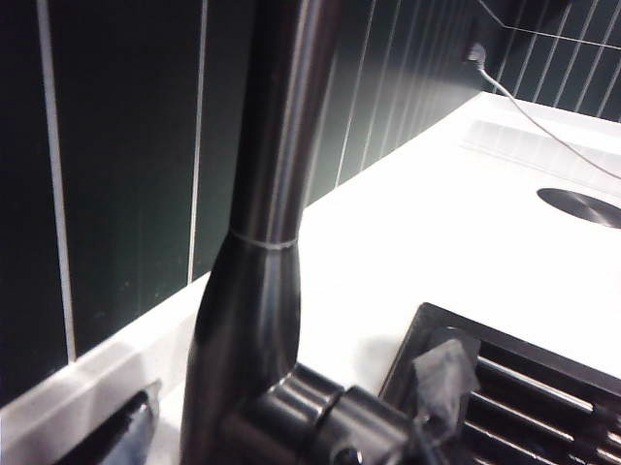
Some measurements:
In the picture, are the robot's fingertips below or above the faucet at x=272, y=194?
below
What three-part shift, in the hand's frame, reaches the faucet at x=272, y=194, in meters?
0.005 metres left, 0.026 metres up, 0.056 metres forward
